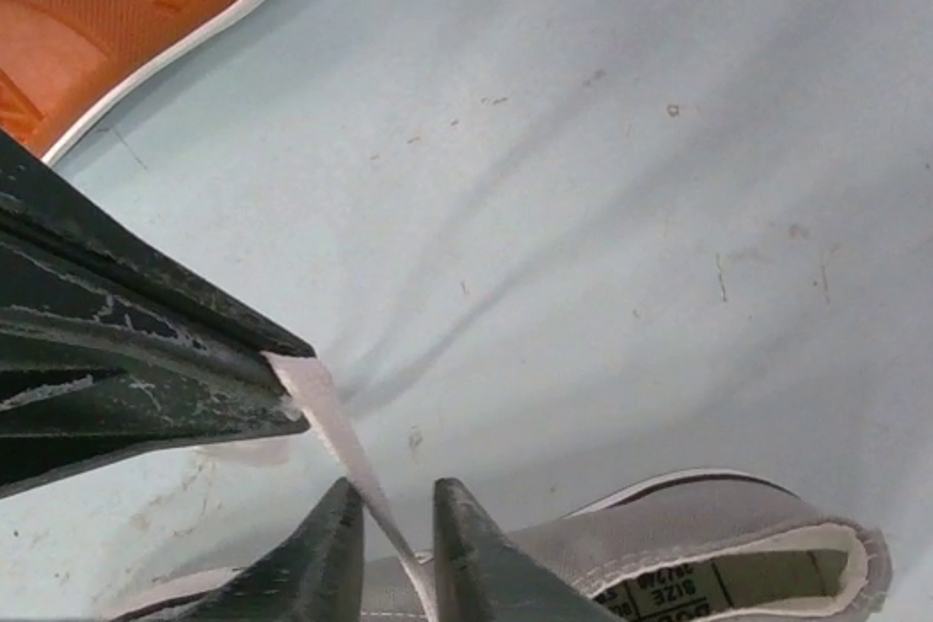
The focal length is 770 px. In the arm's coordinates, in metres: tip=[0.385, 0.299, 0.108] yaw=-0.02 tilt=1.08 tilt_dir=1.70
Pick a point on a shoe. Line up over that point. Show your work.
Shoe: at (43, 43)
Going straight down, the gripper lands at: (479, 509)
Gap right in the picture ≈ -0.138 m
Gap up in the picture ≈ 0.157 m
Picture right, in the arm's axes = (cos(yaw), sin(yaw)) = (cos(-0.02), sin(-0.02)) = (1.000, -0.020)
Picture up, in the arm's axes = (-sin(yaw), cos(yaw)) = (0.020, 1.000)
Move = gap right · picture right + gap up · picture up = -0.138 · (1.000, -0.020) + 0.157 · (0.020, 1.000) = (-0.135, 0.160) m
Goal = tip + move = (0.385, 0.299) + (-0.135, 0.160) = (0.250, 0.459) m
Length of the move = √((-0.135)² + 0.160²) = 0.209 m
Already lined up (within 0.02 m)? 0.209 ≥ 0.02, so no
